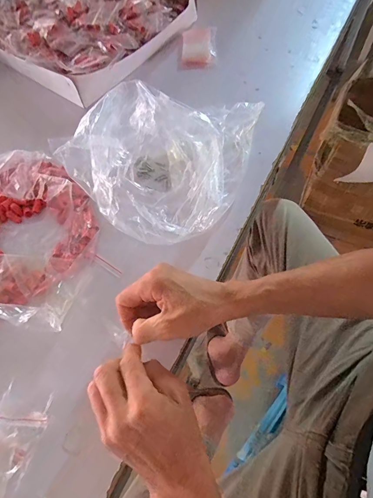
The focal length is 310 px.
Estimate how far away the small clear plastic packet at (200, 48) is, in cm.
62.7
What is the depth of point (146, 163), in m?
0.391
